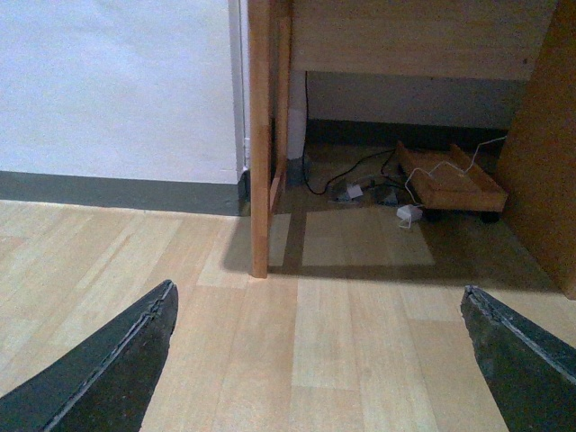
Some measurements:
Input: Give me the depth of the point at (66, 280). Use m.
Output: About 0.857 m.
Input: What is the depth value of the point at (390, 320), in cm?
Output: About 76.5 cm.
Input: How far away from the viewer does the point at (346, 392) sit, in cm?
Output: About 61.8 cm.
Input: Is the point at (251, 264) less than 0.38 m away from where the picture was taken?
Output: No.
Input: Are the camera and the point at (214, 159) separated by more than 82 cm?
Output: Yes.
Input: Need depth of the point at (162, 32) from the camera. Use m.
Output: About 0.911 m.
